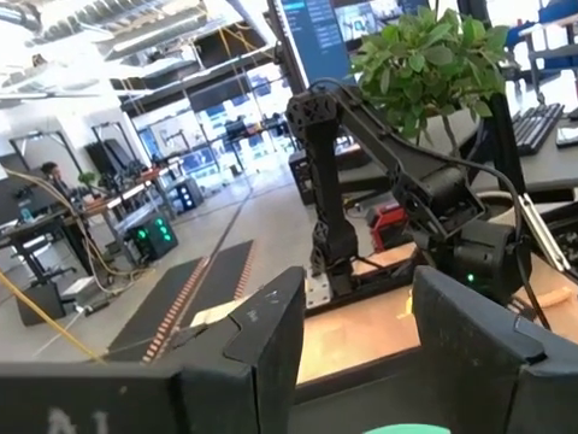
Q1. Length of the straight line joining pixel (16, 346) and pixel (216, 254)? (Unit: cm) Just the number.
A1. 181.6

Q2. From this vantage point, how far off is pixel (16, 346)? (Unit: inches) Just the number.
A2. 138.5

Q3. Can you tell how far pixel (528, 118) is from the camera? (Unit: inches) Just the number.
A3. 45.2

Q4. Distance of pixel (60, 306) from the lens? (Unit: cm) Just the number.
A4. 379.4

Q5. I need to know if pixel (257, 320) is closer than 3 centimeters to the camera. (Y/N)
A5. N

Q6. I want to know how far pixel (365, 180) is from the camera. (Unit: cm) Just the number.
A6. 105.3

